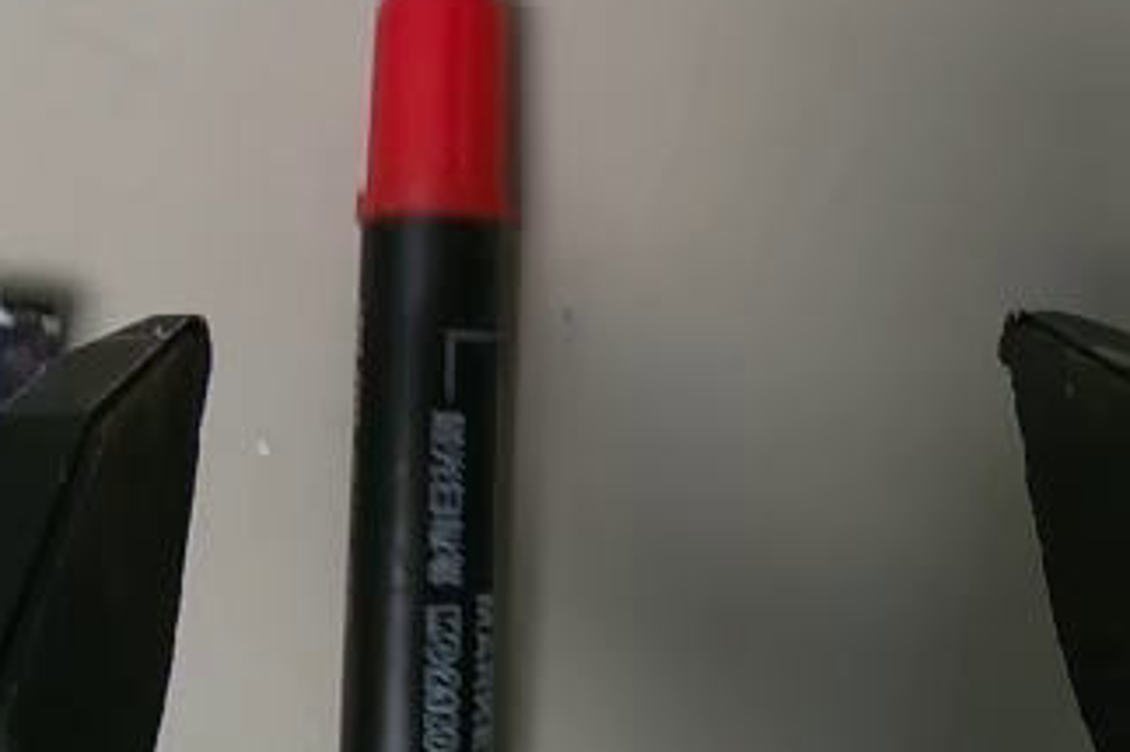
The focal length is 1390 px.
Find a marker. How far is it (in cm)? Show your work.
Position in the image: (432, 208)
Edges: (355, 416), (498, 421)
Apparent size = √((498 - 355)² + (421 - 416)²) = 143 px
True size ≈ 1.7 cm
Distance from the camera = focal length × true size / apparent size = 1390 × 1.7 / 143 = 16.5 cm
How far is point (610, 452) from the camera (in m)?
0.175
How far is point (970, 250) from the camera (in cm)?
17.4
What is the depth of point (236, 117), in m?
0.182
